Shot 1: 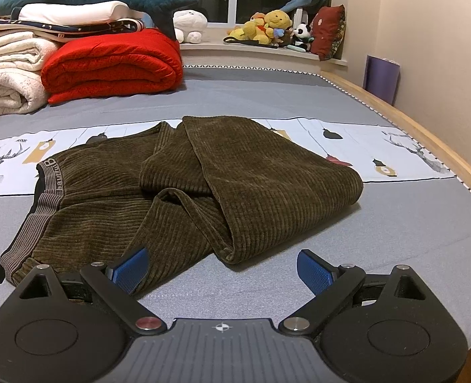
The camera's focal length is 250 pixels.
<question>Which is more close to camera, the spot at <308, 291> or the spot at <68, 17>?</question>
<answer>The spot at <308, 291></answer>
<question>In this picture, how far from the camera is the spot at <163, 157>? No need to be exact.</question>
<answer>Approx. 412 mm</answer>
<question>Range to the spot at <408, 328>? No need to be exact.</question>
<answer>Approx. 44 mm</answer>
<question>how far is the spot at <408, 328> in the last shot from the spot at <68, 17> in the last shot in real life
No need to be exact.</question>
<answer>Approx. 1212 mm</answer>
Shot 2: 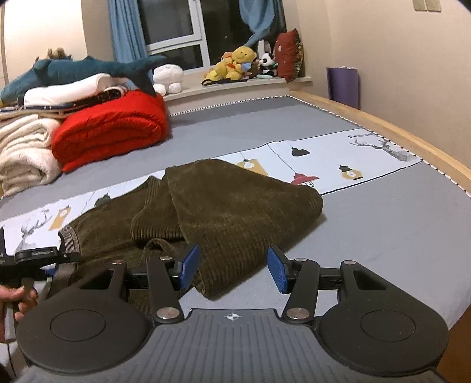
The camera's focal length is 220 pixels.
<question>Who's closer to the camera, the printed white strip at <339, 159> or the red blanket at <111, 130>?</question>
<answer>The printed white strip</answer>
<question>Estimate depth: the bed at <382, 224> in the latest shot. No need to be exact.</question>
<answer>Approx. 347 mm</answer>
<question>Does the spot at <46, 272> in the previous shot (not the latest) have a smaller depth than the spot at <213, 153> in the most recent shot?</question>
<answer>Yes</answer>
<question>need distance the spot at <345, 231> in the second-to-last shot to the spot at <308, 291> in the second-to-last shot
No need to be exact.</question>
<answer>Approx. 129 mm</answer>
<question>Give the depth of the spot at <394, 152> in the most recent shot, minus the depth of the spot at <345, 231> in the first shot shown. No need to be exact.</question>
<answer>209 mm</answer>
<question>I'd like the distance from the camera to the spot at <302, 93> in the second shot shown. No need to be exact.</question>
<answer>Approx. 1271 mm</answer>
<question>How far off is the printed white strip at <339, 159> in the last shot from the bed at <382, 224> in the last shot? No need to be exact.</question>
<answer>Approx. 277 mm</answer>
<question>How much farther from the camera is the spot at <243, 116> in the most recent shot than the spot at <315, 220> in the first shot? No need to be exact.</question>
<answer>741 mm</answer>
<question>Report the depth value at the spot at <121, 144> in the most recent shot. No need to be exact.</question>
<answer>Approx. 868 mm</answer>
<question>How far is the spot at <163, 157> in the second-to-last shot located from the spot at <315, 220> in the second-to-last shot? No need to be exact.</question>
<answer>Approx. 266 mm</answer>
